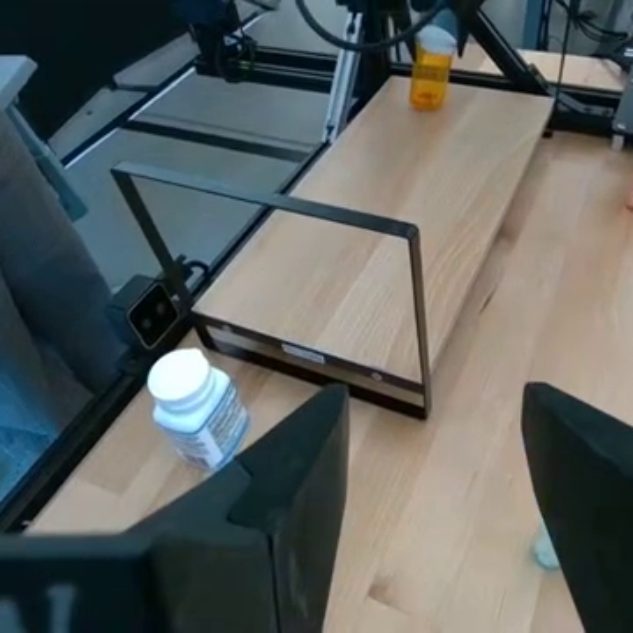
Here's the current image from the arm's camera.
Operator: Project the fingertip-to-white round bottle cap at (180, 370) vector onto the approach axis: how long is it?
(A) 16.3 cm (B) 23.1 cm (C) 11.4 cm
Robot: B
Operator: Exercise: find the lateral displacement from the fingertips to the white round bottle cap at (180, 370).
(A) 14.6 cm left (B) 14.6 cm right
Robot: A
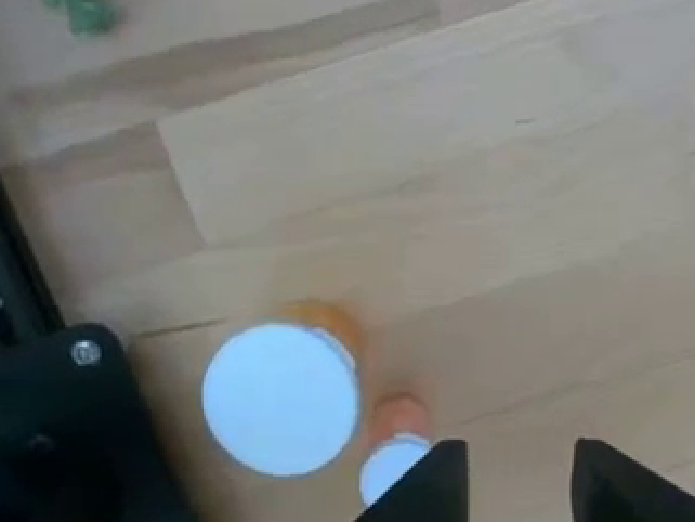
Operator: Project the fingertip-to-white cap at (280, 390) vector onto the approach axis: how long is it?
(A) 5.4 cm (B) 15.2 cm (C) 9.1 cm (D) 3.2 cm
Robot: C
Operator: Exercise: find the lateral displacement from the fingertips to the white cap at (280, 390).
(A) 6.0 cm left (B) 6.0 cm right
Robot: A
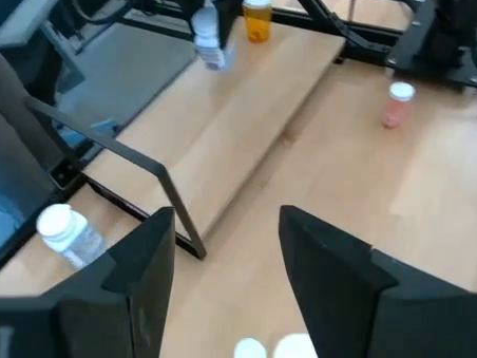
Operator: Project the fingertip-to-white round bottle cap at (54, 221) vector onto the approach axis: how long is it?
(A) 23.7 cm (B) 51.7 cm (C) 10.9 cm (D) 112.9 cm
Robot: A
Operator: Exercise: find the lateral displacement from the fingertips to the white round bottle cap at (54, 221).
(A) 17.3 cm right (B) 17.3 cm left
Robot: B
